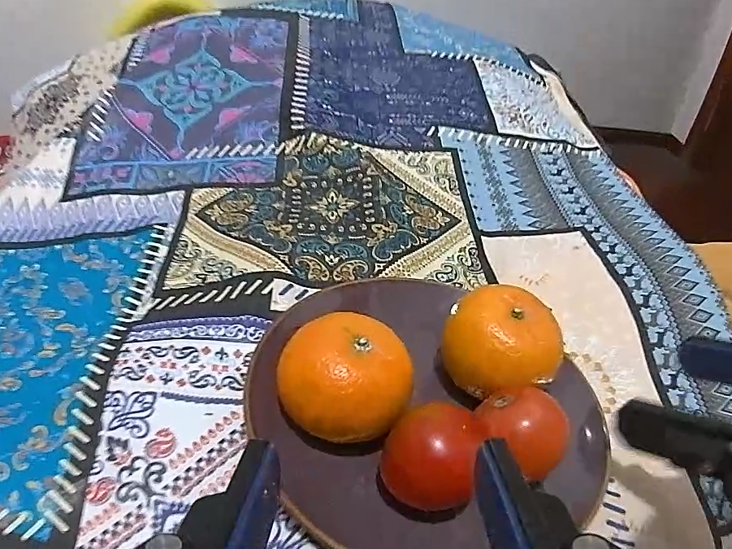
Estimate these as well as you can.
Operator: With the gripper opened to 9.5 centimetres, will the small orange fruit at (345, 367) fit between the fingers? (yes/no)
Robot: Yes
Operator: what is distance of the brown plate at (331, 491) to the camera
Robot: Close to 0.215 metres.
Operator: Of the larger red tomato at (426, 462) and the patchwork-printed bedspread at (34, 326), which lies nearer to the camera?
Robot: the larger red tomato
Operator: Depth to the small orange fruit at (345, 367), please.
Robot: Depth: 0.218 metres.
